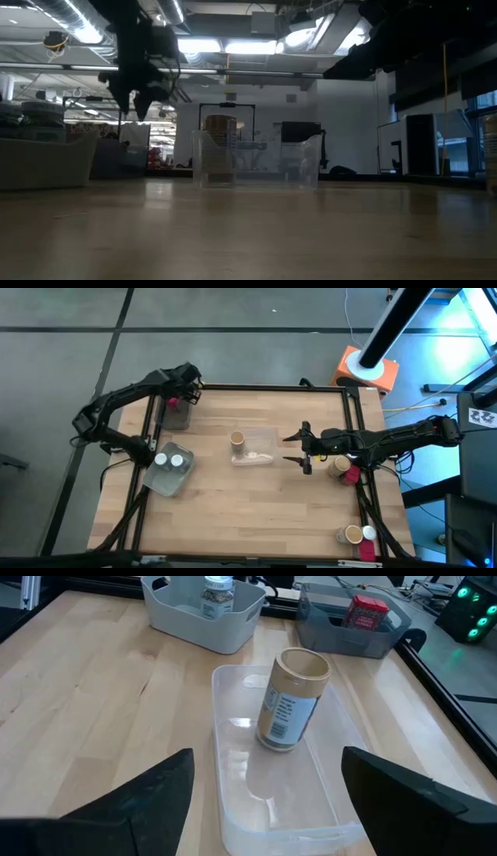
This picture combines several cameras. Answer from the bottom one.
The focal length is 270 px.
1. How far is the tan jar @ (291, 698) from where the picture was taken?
about 27.8 centimeters
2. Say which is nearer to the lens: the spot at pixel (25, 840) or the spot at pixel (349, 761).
the spot at pixel (25, 840)
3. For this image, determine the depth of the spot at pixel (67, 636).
about 44.5 centimeters
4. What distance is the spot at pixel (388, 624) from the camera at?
about 59.7 centimeters
